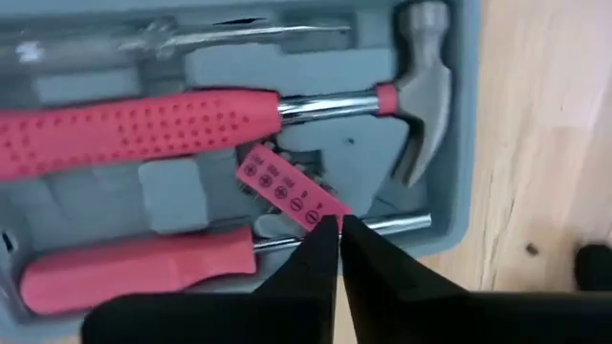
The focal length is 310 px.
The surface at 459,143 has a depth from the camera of 13.7 cm.
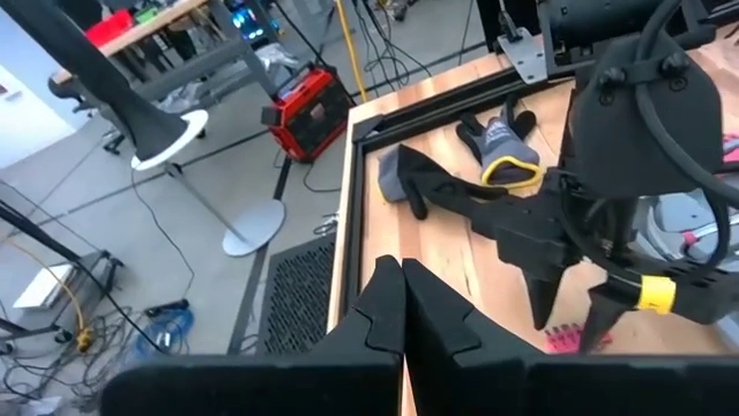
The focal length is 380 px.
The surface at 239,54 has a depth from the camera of 259.1 cm.
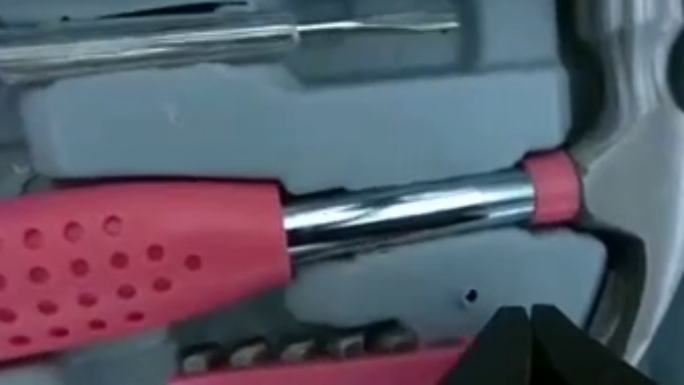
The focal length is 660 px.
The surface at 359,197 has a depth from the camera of 11.5 cm.
